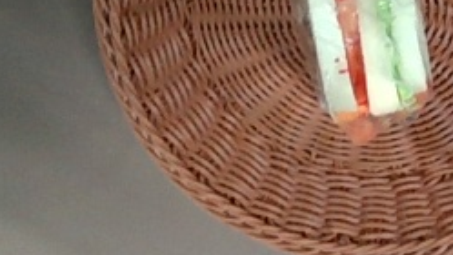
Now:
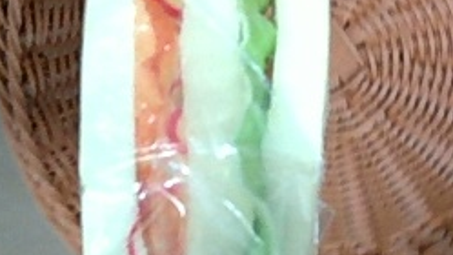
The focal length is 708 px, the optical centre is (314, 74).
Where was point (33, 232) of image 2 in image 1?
[127, 168]
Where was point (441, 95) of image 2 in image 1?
out of view
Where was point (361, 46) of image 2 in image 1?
out of view
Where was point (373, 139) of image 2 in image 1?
hidden
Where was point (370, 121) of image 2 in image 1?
hidden
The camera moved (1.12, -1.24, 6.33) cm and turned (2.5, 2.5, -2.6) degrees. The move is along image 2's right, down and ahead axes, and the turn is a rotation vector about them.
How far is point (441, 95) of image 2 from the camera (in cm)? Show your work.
In image 1: out of view, so can't triangulate
Estimated depth ≈ 33.8 cm
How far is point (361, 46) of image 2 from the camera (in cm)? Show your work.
In image 1: out of view, so can't triangulate
Estimated depth ≈ 33.9 cm
